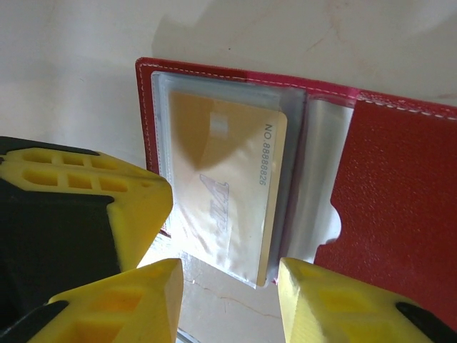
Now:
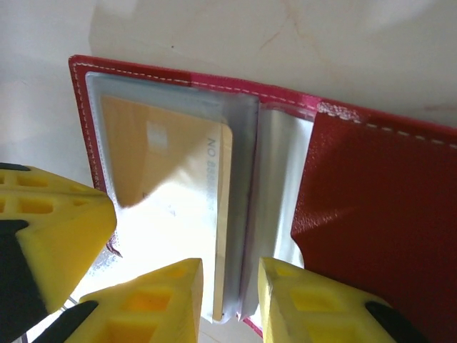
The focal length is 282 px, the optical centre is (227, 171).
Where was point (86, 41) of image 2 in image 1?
[149, 45]
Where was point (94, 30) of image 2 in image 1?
[158, 35]
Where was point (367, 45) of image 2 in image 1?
[395, 48]
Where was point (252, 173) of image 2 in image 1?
[296, 151]
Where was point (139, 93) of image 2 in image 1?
[203, 87]
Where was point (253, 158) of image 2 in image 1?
[298, 139]
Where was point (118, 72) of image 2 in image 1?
[181, 71]
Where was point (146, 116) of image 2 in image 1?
[208, 105]
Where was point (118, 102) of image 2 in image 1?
[182, 94]
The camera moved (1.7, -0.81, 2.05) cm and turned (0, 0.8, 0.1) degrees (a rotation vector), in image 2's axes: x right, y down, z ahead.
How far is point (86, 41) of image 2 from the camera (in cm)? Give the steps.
Same point in image 1: (149, 45)
Lens distortion: small
Without the rotation = (149, 45) rotated by (0, -0.8, -0.1) degrees = (145, 45)
Parallax in x = 145 - 86 = 59 px
Pixels from centre = 145 - 227 = -82 px
Depth = (focal length * move right - pixels from centre * move ahead) / parallax = (282 * 1.7 - (-82) * 2.05) / 59 = (479.4 - (-168.1)) / 59 = 647.5 / 59 = 11.0 cm
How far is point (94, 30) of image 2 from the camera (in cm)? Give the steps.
Same point in image 1: (158, 35)
Lens distortion: small
Without the rotation = (158, 35) rotated by (0, -0.8, -0.1) degrees = (154, 35)
Parallax in x = 154 - 94 = 60 px
Pixels from centre = 154 - 227 = -73 px
Depth = (focal length * move right - pixels from centre * move ahead) / parallax = (282 * 1.7 - (-73) * 2.05) / 60 = (479.4 - (-149.65)) / 60 = 629.05 / 60 = 10.5 cm
